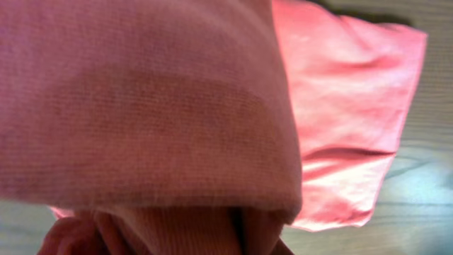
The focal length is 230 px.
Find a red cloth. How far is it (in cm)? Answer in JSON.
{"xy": [352, 59], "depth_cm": 19.3}
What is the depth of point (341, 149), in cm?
21.4
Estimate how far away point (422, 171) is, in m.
0.276
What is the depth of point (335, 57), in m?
0.194
